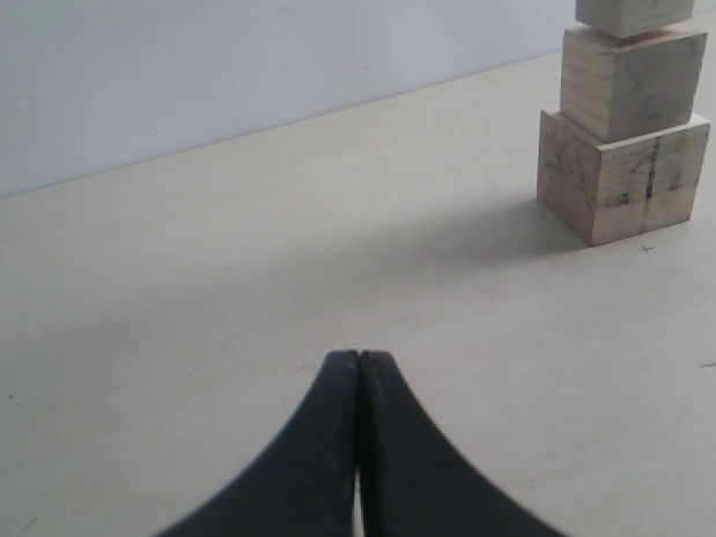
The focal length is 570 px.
Could you estimate how far the tower at column 625, row 139 is from the camera? Reply in plain English. The depth is 37.5cm.
In terms of depth, which comes first from the camera: the spot at column 568, row 271 or the spot at column 23, row 501? Reply in plain English. That would be the spot at column 23, row 501.
I'm checking: the spot at column 562, row 241 further than 30cm from the camera? yes
Which is at less depth: the spot at column 215, row 433 or the spot at column 130, row 16? Reply in plain English. That would be the spot at column 215, row 433.
For this image, determine the depth of the spot at column 574, row 183. Reply in plain English. 41.1cm from the camera.
Give an estimate of the distance between the spot at column 562, row 241 and the tower at column 625, row 139. Reply in plain English. I'd say 8.5cm.
How far is it from the spot at column 568, row 271 over to the spot at column 574, row 183? Reply in plain English. approx 6.6cm
